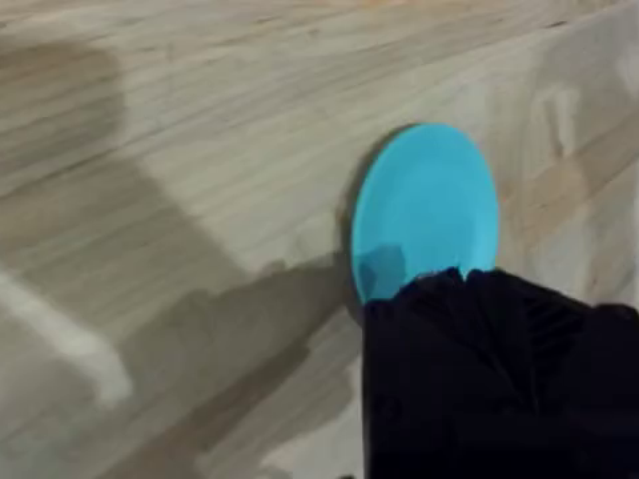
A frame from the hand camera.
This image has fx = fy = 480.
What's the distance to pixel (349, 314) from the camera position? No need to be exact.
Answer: Depth: 224 millimeters.
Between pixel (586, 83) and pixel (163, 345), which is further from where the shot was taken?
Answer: Pixel (586, 83) is the farther one.
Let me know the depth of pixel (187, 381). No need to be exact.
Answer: Roughly 178 millimeters from the viewpoint.
